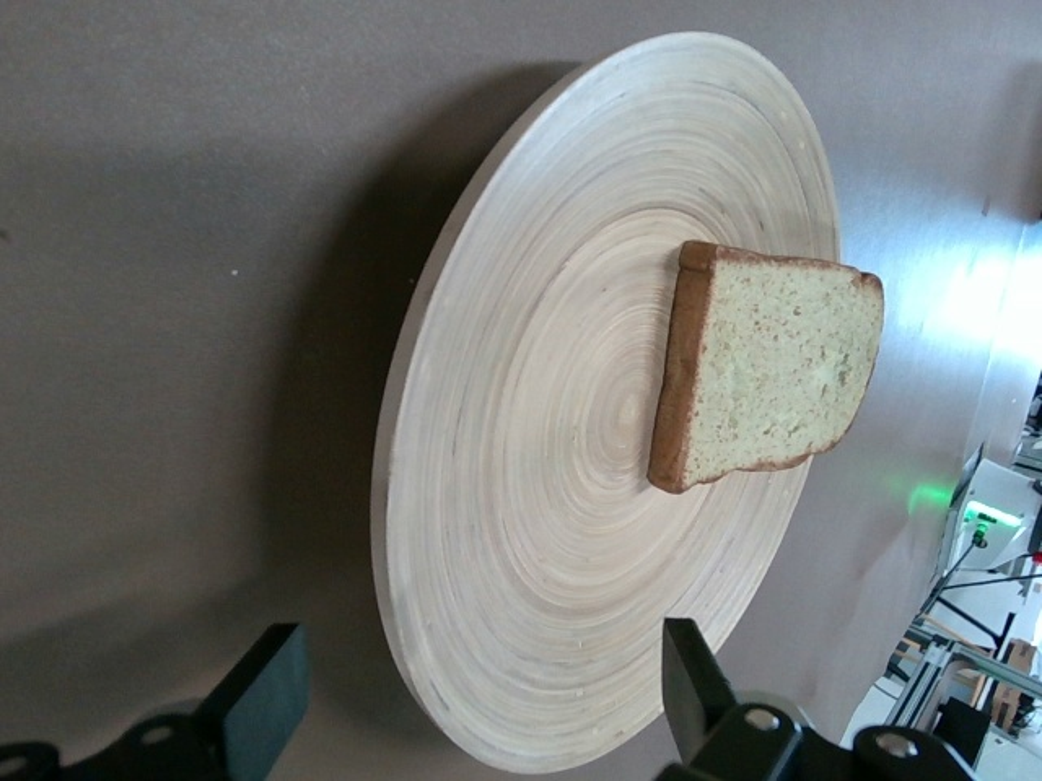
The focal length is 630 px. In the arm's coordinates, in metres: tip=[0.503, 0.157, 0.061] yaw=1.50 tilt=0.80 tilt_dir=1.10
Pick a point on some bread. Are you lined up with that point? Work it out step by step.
Bread: pixel (772, 349)
Going straight down, the gripper lands at: (419, 583)
Error right in the picture ≈ 0.204 m
Error up in the picture ≈ 0.027 m
Picture right, in the arm's axes = (cos(yaw), sin(yaw)) = (cos(1.50), sin(1.50)) = (0.071, 0.997)
Picture up, in the arm's axes = (-sin(yaw), cos(yaw)) = (-0.997, 0.071)
Move = error right * picture right + error up * picture up = 0.204 * (0.071, 0.997) + 0.027 * (-0.997, 0.071) = (-0.012, 0.205) m
Target = tip + move = (0.503, 0.157) + (-0.012, 0.205) = (0.491, 0.362) m
Length of the move = sqrt((-0.012)^2 + 0.205^2) = 0.205 m
Lined up (within 0.02 m)? 0.205 >= 0.02, so no
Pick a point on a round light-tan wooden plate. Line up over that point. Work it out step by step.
Round light-tan wooden plate: pixel (533, 562)
Going straight down, the gripper lands at: (419, 583)
Error right in the picture ≈ 0.066 m
Error up in the picture ≈ -0.036 m, after correcting for the viewing angle (in raw pixels, the point is above the landing spot)
Picture right, in the arm's axes = (cos(yaw), sin(yaw)) = (cos(1.50), sin(1.50)) = (0.071, 0.997)
Picture up, in the arm's axes = (-sin(yaw), cos(yaw)) = (-0.997, 0.071)
Move = error right * picture right + error up * picture up = 0.066 * (0.071, 0.997) + (-0.036) * (-0.997, 0.071) = (0.041, 0.063) m
Target = tip + move = (0.503, 0.157) + (0.041, 0.063) = (0.544, 0.220) m
Length of the move = sqrt(0.041^2 + 0.063^2) = 0.075 m
Already lined up (within 0.02 m)? 0.075 >= 0.02, so no
